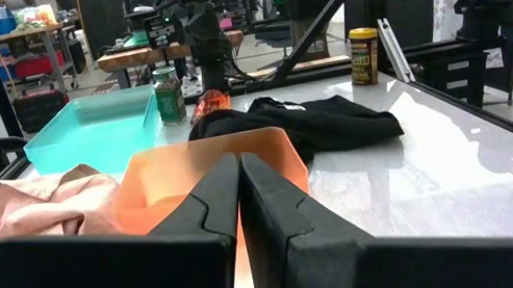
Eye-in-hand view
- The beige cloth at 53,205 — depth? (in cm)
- About 36.7 cm.
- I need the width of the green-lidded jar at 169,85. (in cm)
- Maybe 5.1 cm.
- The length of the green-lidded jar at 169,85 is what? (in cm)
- Roughly 11.7 cm.
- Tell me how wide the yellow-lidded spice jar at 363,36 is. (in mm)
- It's about 48 mm across.
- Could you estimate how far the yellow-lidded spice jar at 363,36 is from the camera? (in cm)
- That's 64.5 cm.
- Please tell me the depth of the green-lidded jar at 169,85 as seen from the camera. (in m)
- Roughly 0.666 m from the viewpoint.
